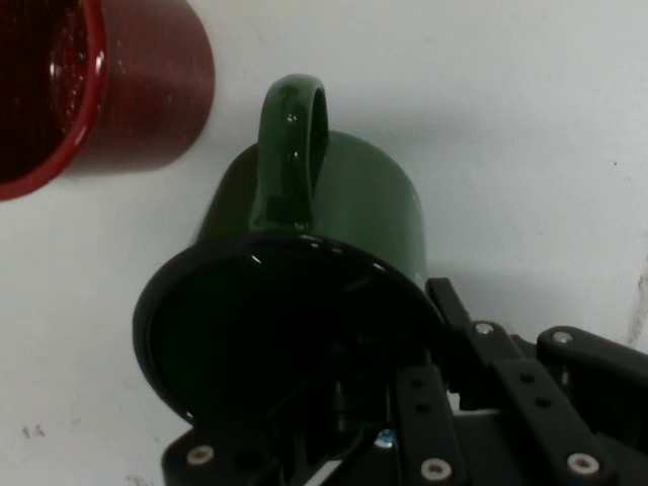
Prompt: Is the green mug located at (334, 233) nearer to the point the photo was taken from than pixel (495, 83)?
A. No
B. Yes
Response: B

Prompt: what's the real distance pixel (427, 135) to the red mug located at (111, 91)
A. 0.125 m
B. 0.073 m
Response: A

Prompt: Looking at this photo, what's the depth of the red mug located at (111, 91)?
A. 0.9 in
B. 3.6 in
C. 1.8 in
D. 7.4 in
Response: D

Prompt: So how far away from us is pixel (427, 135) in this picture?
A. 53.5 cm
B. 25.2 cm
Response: B

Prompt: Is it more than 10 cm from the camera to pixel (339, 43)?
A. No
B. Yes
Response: B

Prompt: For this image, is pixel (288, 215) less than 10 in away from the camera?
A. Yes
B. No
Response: A

